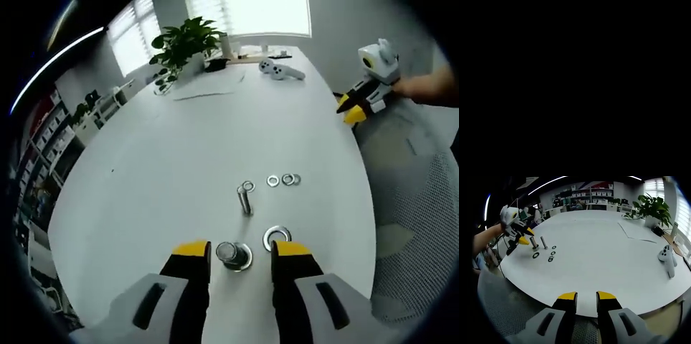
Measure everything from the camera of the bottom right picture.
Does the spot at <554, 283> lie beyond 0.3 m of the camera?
nope
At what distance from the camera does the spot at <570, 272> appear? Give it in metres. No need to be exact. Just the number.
0.19
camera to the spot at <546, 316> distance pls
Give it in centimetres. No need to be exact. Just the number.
5
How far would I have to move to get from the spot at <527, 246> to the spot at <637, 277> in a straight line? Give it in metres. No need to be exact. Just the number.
0.52
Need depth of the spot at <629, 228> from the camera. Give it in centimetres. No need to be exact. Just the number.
37
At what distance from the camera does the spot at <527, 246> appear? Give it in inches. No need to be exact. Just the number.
13
